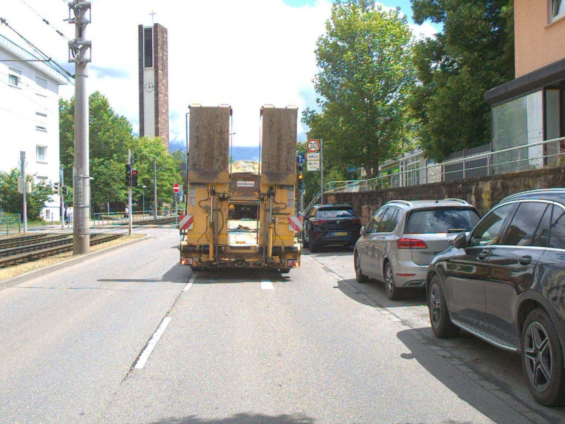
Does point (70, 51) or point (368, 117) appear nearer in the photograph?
point (70, 51)

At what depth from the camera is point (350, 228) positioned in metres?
23.2

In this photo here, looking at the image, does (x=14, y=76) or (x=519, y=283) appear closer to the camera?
(x=519, y=283)

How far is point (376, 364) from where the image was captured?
692 cm

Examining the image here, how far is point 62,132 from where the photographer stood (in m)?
71.3

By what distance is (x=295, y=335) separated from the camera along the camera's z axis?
27.9ft

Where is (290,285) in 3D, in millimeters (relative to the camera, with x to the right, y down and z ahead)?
(153, 1385, 13825)

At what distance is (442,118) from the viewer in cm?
2411

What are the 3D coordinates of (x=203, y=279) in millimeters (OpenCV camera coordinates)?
(-1661, 1346, 14531)

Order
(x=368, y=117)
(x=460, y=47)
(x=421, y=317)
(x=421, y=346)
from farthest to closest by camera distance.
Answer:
(x=368, y=117) → (x=460, y=47) → (x=421, y=317) → (x=421, y=346)

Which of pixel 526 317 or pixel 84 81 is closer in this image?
pixel 526 317

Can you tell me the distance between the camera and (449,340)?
822 cm

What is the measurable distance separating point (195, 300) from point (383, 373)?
535 cm

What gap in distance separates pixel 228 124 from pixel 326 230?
945 cm

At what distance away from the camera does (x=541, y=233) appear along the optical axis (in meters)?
6.05

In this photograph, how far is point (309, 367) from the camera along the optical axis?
22.1 feet

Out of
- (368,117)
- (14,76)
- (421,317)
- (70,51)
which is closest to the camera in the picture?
(421,317)

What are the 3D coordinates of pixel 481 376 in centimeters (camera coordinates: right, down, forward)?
(185, 146, 659)

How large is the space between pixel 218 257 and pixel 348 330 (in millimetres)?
5829

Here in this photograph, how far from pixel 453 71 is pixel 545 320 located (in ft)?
74.4

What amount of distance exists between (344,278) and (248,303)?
431 centimetres

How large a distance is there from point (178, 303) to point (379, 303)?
3235 mm

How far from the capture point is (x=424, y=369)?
267 inches
